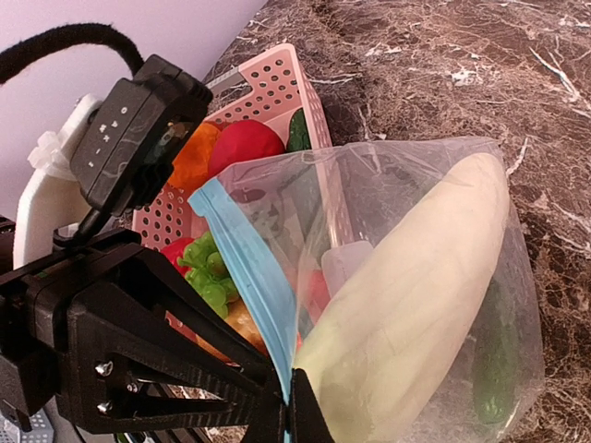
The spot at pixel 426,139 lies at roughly 267mm from the camera.
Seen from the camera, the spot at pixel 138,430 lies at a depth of 98mm.
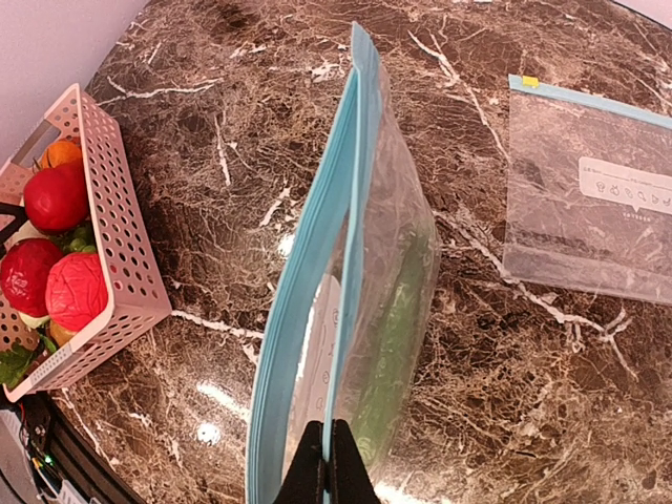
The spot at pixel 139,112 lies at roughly 376mm from the camera.
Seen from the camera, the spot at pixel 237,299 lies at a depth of 285mm.
